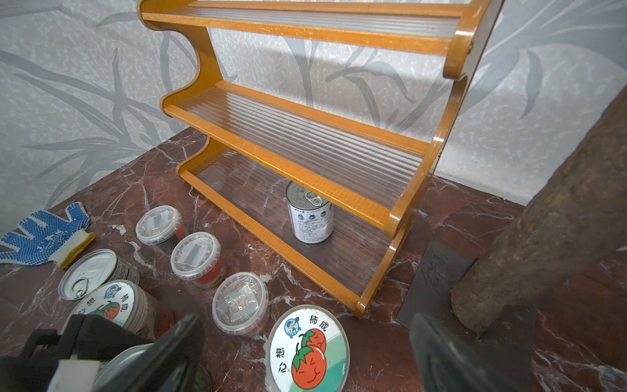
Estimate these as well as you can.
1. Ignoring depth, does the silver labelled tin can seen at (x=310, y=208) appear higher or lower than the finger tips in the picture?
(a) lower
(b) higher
(b) higher
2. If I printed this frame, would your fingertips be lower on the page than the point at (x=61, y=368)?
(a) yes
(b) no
(b) no
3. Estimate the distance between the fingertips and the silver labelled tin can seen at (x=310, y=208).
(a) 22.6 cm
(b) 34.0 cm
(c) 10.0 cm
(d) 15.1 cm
(a) 22.6 cm
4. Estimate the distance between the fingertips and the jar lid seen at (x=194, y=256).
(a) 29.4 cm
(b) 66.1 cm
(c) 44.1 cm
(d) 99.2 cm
(a) 29.4 cm
